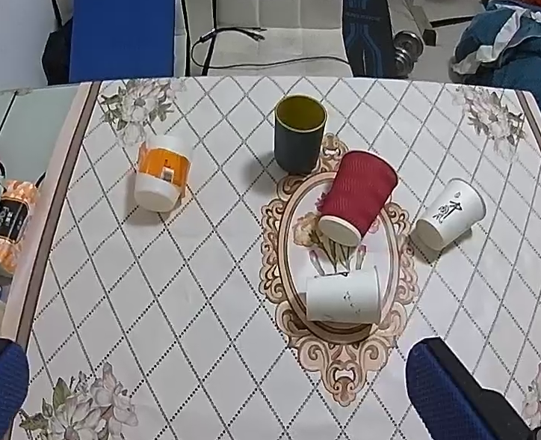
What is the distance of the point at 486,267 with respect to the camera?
2.030ft

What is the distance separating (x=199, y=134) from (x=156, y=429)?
0.454 metres

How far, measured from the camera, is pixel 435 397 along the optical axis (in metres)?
0.105

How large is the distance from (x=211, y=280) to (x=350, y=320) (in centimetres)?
18.8

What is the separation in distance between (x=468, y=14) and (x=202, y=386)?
8.269 feet

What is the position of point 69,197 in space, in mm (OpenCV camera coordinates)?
(-307, -34, 655)

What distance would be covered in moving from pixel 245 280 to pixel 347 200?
0.169m

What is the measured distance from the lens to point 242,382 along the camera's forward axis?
52.8cm

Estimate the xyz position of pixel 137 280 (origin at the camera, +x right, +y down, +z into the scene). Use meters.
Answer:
(-0.176, 0.081, 0.591)

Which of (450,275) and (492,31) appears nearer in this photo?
(450,275)

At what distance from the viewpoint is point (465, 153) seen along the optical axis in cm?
73.1

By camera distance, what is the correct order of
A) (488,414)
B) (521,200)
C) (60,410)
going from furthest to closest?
(521,200) > (60,410) > (488,414)

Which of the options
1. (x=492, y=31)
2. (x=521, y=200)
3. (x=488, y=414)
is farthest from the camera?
(x=492, y=31)

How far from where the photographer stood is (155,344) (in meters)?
0.547

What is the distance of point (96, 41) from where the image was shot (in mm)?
1125

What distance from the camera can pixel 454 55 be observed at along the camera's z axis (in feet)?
6.265

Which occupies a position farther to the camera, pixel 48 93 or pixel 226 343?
pixel 48 93

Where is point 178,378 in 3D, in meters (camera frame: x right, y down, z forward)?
(-0.108, 0.193, 0.526)

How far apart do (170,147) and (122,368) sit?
1.000ft

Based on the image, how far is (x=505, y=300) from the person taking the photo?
0.592m

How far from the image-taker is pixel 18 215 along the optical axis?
57.9 centimetres

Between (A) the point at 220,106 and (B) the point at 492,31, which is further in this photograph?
(B) the point at 492,31

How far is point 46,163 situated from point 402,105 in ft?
2.047
